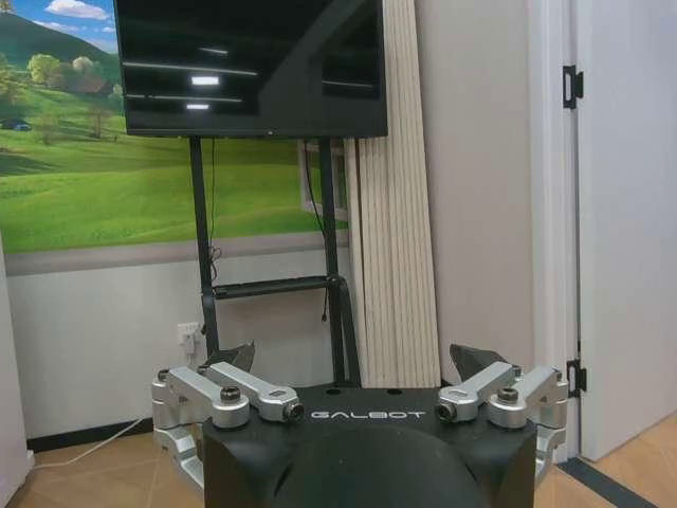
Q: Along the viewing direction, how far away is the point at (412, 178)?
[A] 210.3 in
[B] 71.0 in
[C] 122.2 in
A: B
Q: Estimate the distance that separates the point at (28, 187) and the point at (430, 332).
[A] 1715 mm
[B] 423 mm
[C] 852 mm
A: A
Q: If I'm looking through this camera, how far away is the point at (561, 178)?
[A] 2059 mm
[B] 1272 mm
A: B
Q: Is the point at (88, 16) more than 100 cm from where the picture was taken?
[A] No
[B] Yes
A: B
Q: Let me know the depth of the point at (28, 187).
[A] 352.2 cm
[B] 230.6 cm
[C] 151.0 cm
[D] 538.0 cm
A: C
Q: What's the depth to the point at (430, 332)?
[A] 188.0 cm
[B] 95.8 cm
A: A
